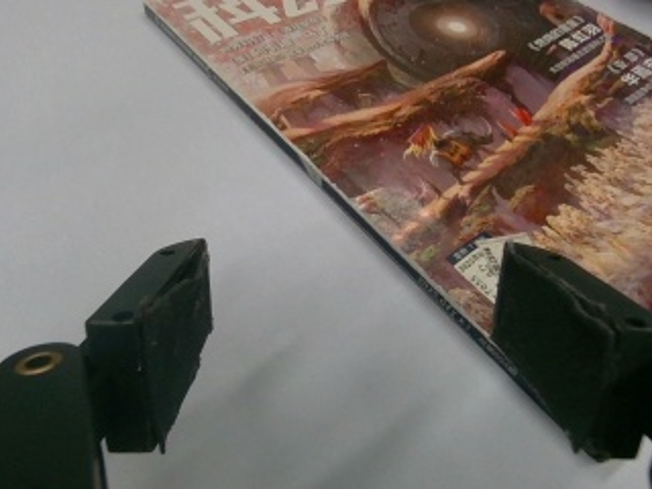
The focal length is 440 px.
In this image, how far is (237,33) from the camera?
8.06 inches

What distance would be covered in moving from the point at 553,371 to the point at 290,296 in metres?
0.074

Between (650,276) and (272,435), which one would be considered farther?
(650,276)

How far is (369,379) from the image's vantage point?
0.120 metres

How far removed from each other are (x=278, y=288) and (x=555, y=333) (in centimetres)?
7.8

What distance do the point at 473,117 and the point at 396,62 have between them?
46 mm

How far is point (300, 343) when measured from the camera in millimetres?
125

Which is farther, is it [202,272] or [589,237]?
[589,237]

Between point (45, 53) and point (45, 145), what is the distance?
64 millimetres

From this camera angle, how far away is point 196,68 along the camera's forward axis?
198 mm

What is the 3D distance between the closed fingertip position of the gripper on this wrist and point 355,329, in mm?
23

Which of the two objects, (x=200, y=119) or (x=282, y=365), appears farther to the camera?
(x=200, y=119)

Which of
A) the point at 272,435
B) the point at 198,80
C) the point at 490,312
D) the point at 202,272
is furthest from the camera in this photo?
the point at 198,80

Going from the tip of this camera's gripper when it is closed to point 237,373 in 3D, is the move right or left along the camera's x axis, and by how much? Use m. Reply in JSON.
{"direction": "left", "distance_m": 0.029}

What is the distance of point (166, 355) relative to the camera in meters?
0.073

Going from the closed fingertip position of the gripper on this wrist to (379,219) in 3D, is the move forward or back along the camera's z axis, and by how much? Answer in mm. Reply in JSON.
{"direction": "forward", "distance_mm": 34}

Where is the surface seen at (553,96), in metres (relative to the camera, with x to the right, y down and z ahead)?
(0.099, -0.064, 0.195)

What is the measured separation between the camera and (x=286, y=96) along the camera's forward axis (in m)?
0.180

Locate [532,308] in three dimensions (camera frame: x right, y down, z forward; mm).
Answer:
(40, 12, 86)

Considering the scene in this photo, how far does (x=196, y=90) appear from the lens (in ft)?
0.616

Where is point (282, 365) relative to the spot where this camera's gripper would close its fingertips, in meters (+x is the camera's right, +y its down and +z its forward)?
(-0.017, 0.026, 0.007)

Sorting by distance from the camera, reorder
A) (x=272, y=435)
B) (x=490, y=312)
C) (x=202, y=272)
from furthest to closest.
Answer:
1. (x=490, y=312)
2. (x=272, y=435)
3. (x=202, y=272)

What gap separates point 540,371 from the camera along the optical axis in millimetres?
84

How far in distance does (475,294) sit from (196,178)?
4.03 inches

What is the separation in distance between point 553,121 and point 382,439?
148 mm

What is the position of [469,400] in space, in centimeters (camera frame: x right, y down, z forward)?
(3.8, 4.2, 11.9)

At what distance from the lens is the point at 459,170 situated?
16.4 cm
